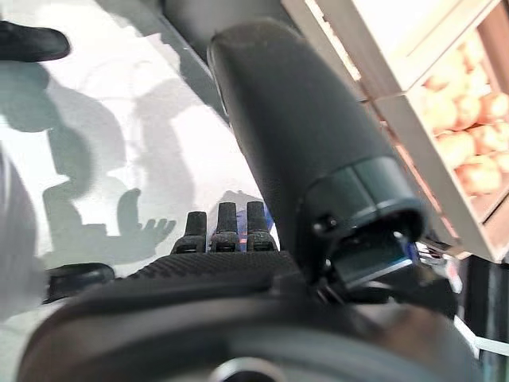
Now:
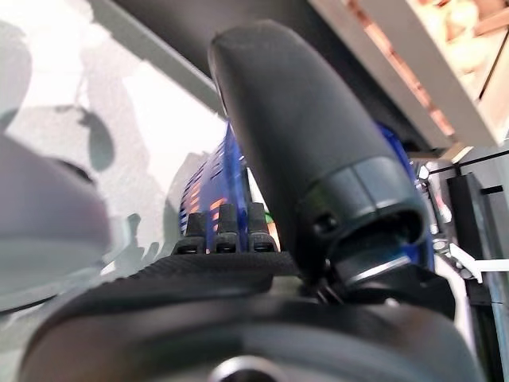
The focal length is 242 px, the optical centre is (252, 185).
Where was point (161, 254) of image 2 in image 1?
hidden
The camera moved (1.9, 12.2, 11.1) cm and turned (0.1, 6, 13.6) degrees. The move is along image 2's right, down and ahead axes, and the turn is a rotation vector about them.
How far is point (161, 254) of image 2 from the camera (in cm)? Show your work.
Same point in image 1: hidden, so can't triangulate
Depth by eye ≈ 50.8 cm
